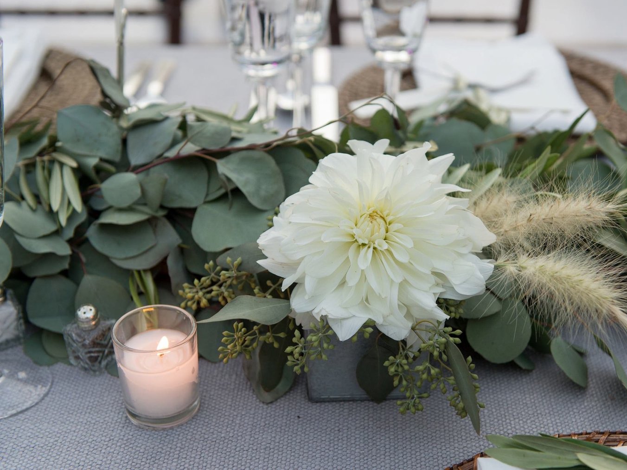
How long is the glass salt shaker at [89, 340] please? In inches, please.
1.8
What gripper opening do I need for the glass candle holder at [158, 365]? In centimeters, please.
5.1
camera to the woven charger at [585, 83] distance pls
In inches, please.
41.8
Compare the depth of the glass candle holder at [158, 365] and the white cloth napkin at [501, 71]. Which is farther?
white cloth napkin
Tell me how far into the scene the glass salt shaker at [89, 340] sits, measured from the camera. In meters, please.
0.706
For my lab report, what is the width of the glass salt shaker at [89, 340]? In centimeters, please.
3.1
